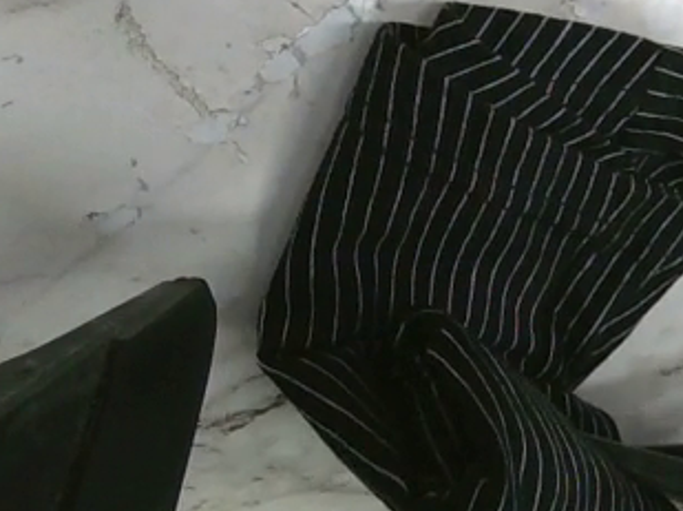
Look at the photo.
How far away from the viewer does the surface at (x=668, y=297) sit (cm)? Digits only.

24.6

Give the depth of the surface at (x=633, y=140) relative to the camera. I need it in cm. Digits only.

20.6

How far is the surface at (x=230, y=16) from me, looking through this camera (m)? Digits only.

0.165

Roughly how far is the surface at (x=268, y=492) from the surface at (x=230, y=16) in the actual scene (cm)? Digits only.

11.0

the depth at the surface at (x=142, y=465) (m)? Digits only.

0.127

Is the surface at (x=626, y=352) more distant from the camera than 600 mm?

No

